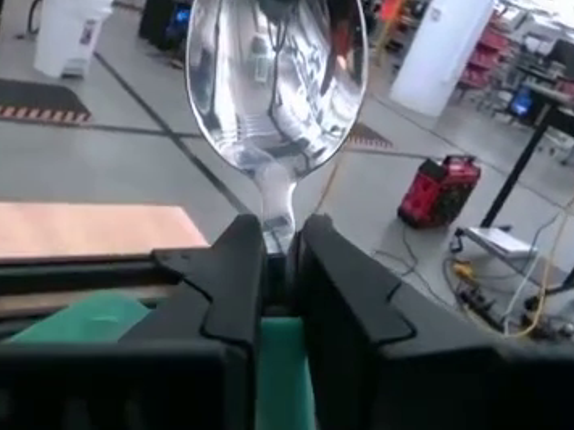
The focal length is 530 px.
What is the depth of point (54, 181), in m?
2.29
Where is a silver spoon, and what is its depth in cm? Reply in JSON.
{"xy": [276, 49], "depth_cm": 11.5}
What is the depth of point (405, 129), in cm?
498.6
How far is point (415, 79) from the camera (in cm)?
560.1
